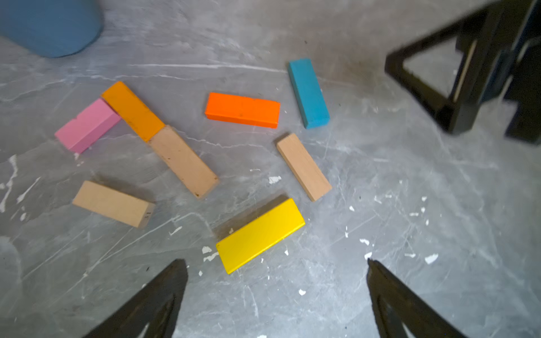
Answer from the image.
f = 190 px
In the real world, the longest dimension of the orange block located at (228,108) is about 3.5 inches.
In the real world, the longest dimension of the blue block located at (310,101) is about 3.6 inches.
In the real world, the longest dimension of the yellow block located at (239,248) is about 3.5 inches.
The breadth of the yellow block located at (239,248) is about 1.1 inches.
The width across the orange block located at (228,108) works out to 1.3 inches.
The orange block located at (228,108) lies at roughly 9.1 inches from the camera.
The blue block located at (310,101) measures 1.3 inches across.
